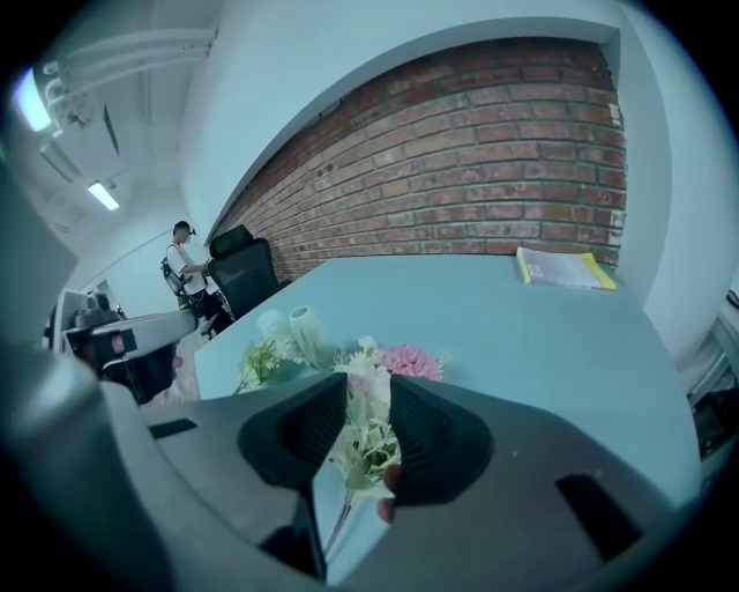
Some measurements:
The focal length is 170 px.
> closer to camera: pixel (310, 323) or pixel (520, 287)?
Pixel (310, 323) is closest.
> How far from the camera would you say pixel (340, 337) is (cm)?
The camera is 38.4 cm from pixel (340, 337).
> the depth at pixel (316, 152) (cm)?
It's 66.7 cm away.
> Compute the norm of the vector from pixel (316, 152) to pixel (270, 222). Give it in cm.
Roughly 72.8 cm in a straight line.
